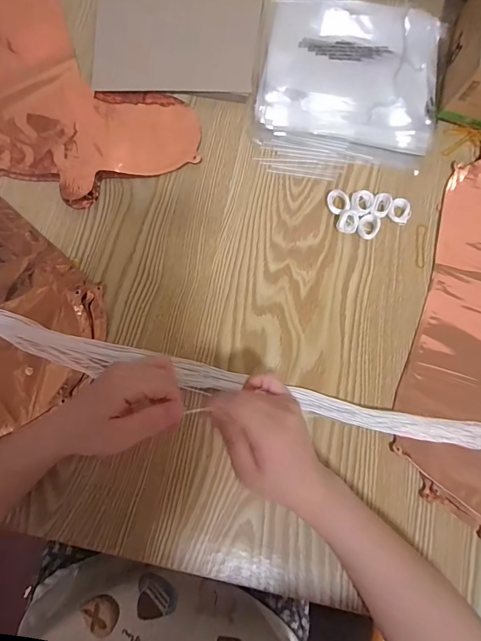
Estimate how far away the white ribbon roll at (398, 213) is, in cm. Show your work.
Endpoints: (400, 197), (400, 225)
Real size ≈ 3.1 cm
Size in the image = 225 - 197 = 28 px
Focal length ≈ 380 px
Distance from the camera = focal length · real size / size in the image = 380 · 3.1 / 28 = 42.1 cm
